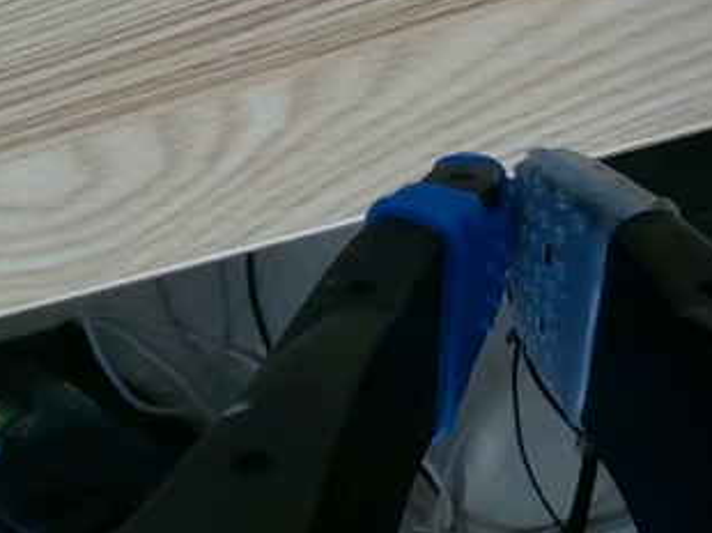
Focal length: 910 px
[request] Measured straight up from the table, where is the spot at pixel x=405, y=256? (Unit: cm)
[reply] 8.9 cm
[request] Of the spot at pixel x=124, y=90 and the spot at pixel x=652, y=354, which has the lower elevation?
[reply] The spot at pixel x=124, y=90
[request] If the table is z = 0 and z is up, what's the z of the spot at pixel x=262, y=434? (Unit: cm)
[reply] 11.7 cm
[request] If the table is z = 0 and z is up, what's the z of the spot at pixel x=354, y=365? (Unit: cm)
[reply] 10.8 cm
